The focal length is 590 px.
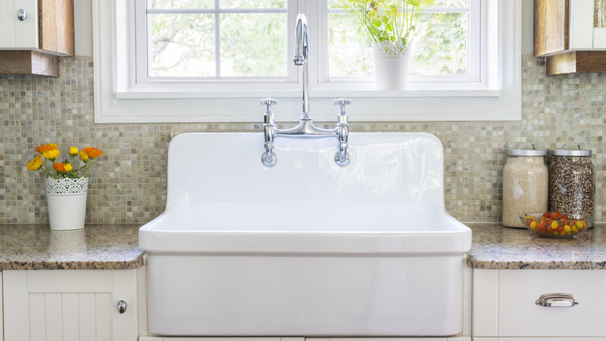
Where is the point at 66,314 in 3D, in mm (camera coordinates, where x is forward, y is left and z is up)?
(1463, 585, -354)

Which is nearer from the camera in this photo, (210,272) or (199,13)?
(210,272)

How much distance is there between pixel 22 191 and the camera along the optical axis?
2.00m

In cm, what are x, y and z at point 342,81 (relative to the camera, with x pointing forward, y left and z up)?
(209, -14, 31)

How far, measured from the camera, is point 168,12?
210cm

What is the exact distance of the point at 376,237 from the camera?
55.3 inches

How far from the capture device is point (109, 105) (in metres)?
1.98

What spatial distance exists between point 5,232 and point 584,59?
6.02 feet

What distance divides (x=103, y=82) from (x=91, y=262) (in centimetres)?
76

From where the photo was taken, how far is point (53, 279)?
1457mm

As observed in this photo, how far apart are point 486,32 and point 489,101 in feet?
0.89

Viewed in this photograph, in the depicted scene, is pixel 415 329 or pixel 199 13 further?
pixel 199 13

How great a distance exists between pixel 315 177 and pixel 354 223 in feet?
0.62

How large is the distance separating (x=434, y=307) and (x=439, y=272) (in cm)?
9

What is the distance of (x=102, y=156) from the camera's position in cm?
199

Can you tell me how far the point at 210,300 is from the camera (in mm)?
1462

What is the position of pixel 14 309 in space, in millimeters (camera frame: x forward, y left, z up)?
(1461, 712, -342)

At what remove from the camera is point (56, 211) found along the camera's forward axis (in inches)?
73.6

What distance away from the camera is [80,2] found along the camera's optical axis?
77.7 inches

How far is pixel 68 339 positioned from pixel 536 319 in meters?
1.15

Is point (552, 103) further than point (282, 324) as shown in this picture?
Yes
